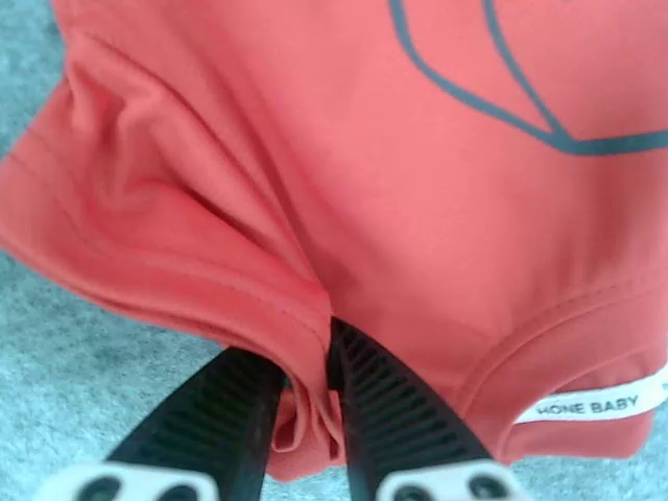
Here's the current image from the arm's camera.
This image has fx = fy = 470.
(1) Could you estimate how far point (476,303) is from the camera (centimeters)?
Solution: 14.0
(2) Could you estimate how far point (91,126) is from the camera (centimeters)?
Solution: 11.0
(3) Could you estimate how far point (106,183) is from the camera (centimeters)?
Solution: 11.6
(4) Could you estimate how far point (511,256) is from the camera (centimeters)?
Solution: 13.5
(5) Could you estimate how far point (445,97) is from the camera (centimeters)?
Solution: 11.4
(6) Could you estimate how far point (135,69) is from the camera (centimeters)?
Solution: 10.7
